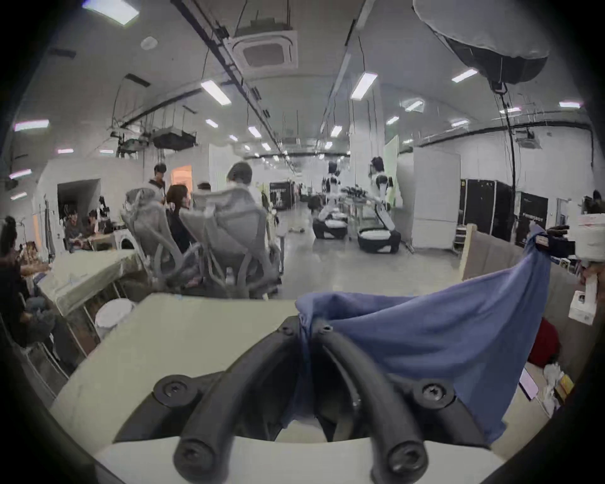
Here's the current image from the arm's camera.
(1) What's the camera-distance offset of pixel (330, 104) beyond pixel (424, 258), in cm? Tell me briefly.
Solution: Roughly 244cm.
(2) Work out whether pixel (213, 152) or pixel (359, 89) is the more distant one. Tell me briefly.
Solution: Farther: pixel (213, 152)
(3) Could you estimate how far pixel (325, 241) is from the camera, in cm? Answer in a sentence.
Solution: Its depth is about 348cm.
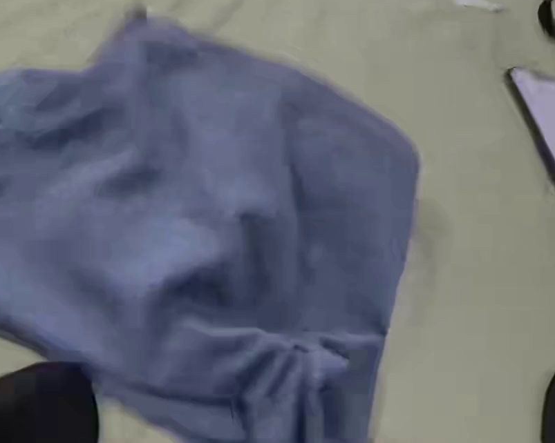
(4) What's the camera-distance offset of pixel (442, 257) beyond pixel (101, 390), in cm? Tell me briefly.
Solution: Roughly 6cm.
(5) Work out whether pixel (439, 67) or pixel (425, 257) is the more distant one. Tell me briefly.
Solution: Farther: pixel (439, 67)
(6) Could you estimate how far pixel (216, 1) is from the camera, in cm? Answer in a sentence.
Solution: Its depth is about 32cm.
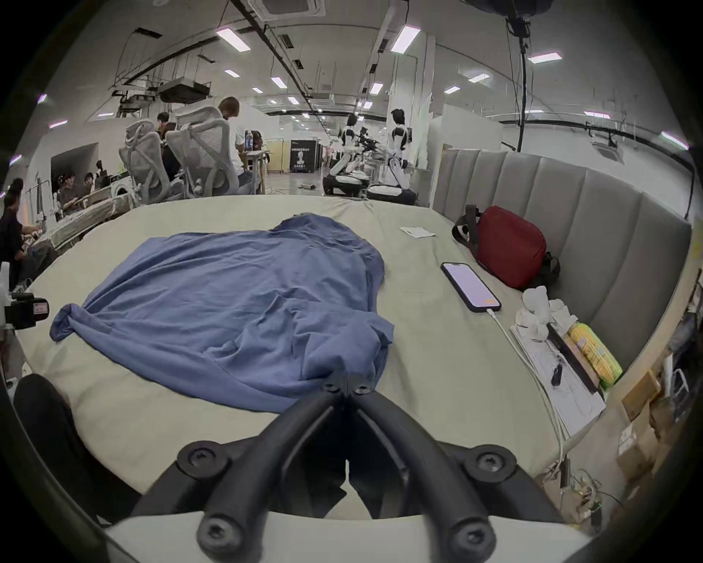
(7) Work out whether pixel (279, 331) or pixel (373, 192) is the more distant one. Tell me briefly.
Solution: Farther: pixel (373, 192)
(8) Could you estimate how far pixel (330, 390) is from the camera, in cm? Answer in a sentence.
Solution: Its depth is about 9cm.
